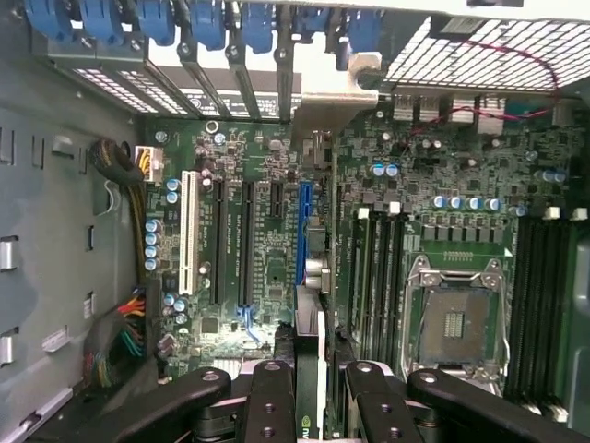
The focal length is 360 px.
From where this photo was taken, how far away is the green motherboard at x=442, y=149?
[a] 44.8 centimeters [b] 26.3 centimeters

b

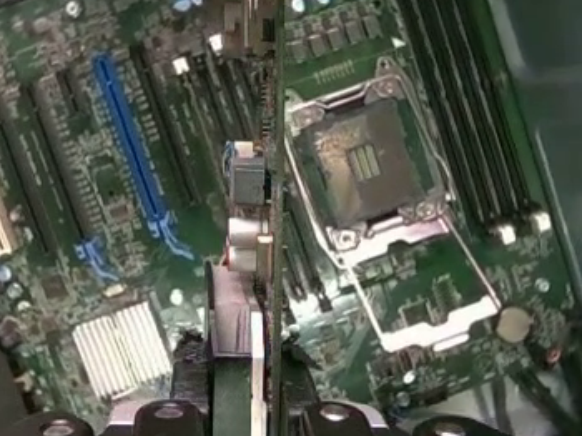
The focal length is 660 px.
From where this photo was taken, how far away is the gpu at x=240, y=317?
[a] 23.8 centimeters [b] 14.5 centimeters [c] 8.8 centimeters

b

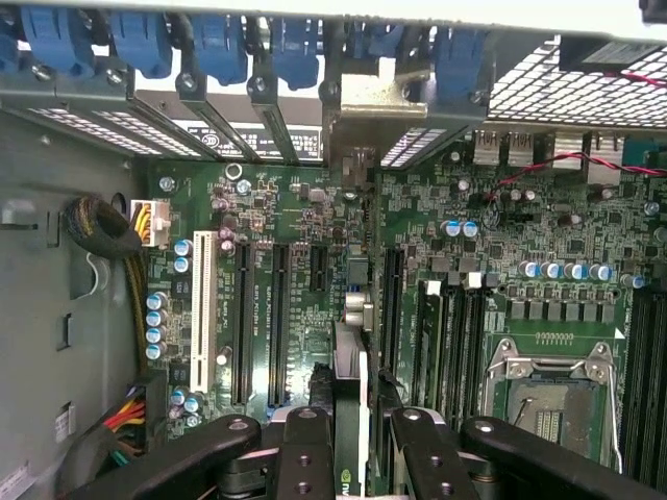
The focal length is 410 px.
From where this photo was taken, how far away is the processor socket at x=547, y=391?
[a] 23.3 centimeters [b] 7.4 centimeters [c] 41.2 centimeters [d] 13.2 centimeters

a

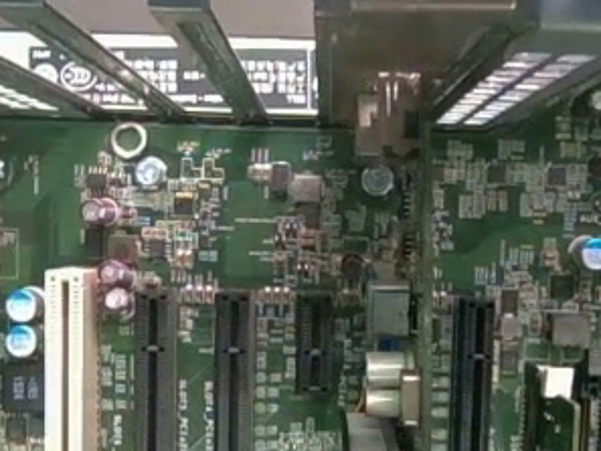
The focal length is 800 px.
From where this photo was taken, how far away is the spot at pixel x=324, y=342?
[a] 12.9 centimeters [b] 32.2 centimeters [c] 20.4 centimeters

c

